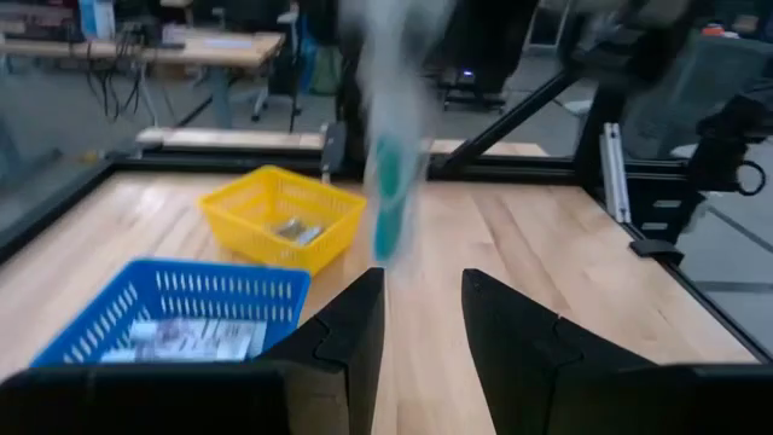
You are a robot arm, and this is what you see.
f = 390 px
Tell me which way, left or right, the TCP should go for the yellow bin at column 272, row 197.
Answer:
left
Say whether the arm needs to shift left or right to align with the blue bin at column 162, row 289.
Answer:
left
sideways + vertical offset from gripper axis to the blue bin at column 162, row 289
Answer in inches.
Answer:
8.1 to the left; 4.5 down
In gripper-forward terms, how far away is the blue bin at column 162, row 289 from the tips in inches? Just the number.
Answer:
7.7
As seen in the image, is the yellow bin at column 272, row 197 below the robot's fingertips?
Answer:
no
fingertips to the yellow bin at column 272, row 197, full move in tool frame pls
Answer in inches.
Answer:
6.3 to the left; 3.4 down; 14.9 forward
